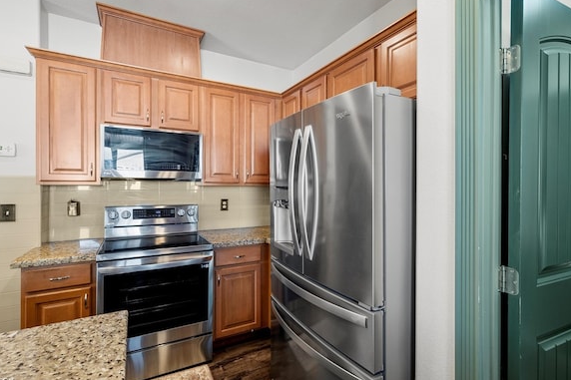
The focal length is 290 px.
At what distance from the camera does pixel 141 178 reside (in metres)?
2.24

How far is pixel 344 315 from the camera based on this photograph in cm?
130

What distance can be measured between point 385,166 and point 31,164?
8.11ft

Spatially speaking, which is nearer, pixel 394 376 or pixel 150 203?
pixel 394 376

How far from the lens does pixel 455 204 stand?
1.06 m

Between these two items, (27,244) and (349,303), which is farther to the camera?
(27,244)

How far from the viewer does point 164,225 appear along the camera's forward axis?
254 centimetres

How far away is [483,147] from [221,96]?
7.20 ft

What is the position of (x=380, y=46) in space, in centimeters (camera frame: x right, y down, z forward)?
(60, -91, 179)

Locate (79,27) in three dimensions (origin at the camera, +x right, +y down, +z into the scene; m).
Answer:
(-1.74, -1.37, 2.33)

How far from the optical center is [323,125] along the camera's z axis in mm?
1411

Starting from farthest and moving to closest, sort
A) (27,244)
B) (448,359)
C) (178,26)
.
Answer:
(178,26)
(27,244)
(448,359)

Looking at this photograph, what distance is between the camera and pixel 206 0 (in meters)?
2.11

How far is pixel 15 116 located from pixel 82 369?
2277 mm

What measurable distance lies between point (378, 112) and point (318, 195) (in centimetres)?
49

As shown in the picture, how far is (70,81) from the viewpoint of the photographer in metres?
2.06

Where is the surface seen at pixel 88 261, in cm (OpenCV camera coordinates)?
(-133, 48, 190)

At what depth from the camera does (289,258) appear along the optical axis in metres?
1.73

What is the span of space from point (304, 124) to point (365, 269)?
805 mm

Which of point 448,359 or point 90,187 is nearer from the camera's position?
point 448,359

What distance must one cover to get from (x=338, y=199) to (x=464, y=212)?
49 cm

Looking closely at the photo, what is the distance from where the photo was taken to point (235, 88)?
267cm

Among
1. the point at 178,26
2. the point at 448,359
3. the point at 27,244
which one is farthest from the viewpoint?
the point at 178,26
